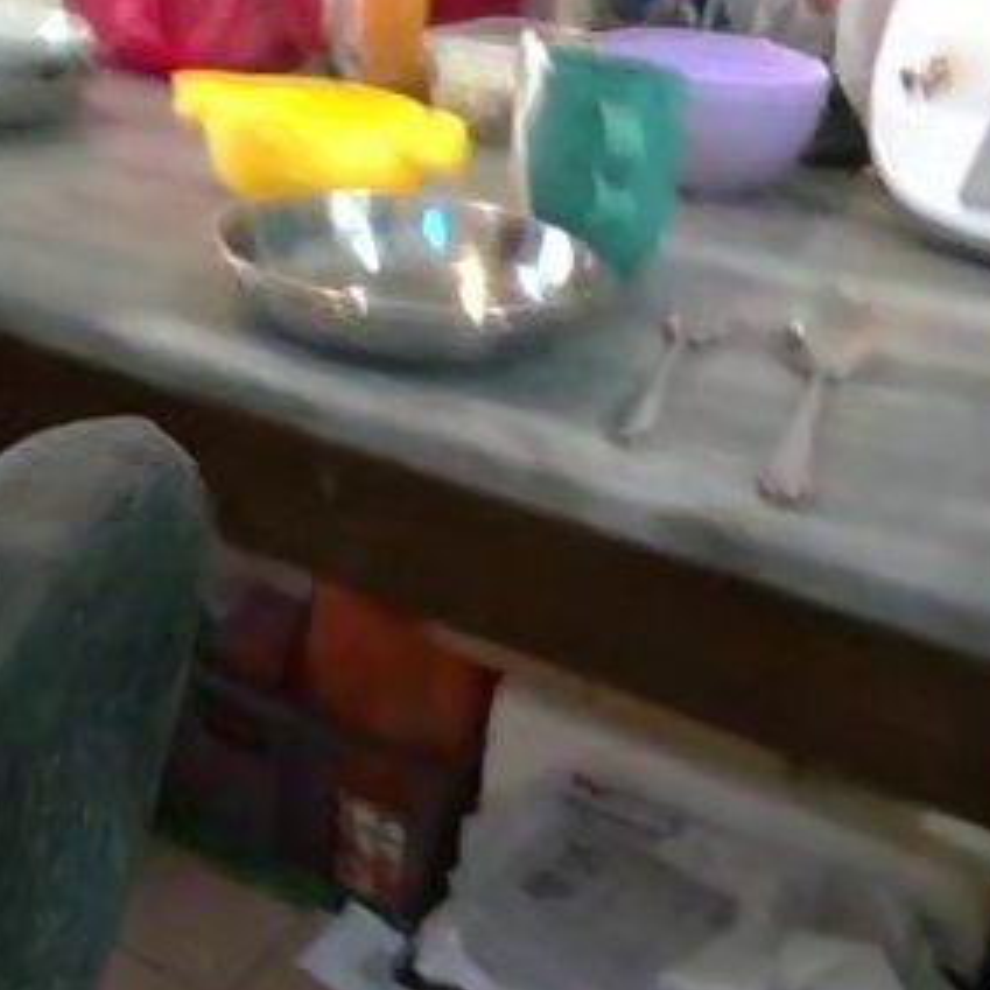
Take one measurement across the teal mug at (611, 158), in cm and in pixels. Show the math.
True size ≈ 7.4 cm
Edge pixels: (519, 143), (681, 171)
Size in pixels = √((681 - 519)² + (171 - 143)²) = 164 px
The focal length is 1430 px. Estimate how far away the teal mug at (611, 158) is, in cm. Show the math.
Depth = focal length × true size / size in pixels = 1430 × 7.4 / 164 = 64.5 cm
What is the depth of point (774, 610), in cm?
44.9
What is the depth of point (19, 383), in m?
0.571
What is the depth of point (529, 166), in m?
0.630
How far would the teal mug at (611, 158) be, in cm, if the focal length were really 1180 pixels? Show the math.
Depth = focal length × true size / size in pixels = 1180 × 7.4 / 164 = 53.2 cm
